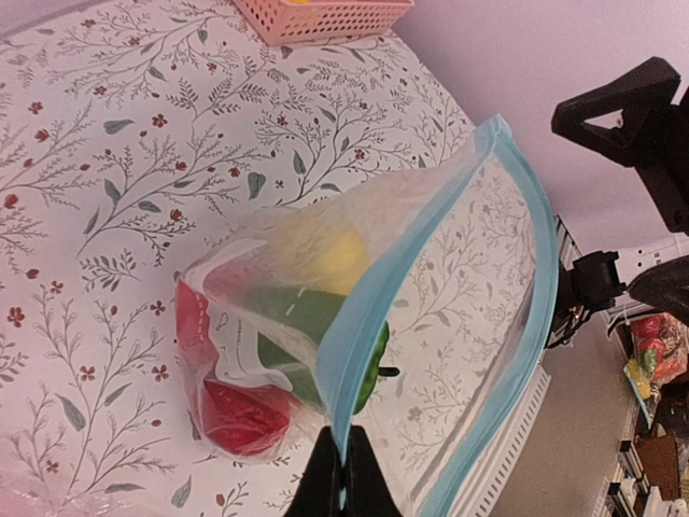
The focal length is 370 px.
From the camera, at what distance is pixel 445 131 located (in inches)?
22.28

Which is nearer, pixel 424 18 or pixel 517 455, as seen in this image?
pixel 517 455

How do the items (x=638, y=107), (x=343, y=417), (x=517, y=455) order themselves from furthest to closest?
(x=517, y=455), (x=638, y=107), (x=343, y=417)

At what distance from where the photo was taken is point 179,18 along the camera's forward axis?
0.385m

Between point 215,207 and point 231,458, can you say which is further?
point 215,207

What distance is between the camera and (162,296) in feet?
0.940

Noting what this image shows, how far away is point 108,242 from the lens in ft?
0.903

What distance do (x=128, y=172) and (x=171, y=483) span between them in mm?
278

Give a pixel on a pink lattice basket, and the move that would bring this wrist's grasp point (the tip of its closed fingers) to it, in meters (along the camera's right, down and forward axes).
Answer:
(324, 16), offset (-0.023, -0.380, 0.343)

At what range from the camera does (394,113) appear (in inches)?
20.27

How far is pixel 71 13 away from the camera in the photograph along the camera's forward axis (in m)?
0.309

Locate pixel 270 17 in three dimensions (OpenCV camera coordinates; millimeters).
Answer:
(-90, -303, 399)

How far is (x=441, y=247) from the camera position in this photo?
0.469 meters

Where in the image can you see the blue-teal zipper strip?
(371,324)

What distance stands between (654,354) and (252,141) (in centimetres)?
90.4

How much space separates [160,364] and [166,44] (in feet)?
1.198

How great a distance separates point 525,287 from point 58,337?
2.003 ft

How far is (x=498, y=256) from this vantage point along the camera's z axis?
1.724 feet

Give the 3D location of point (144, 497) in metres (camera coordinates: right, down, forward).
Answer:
(-0.158, 0.195, 0.221)
